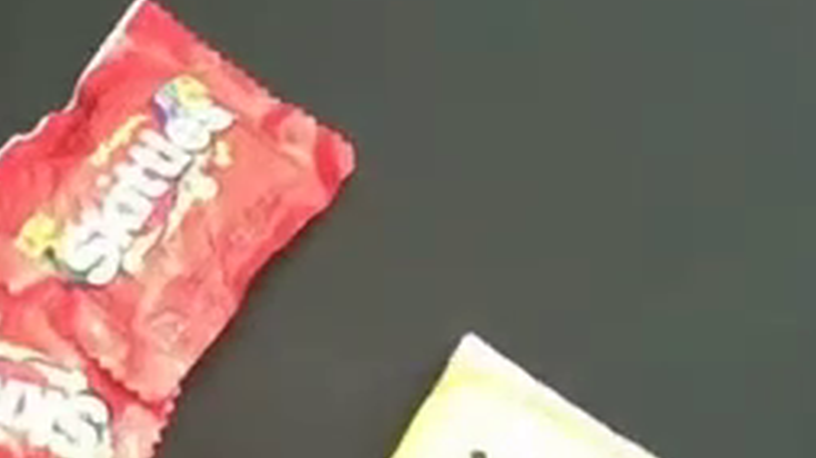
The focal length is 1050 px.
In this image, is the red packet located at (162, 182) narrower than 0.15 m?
yes
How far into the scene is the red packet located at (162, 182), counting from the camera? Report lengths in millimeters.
Somewhere near 251 mm.
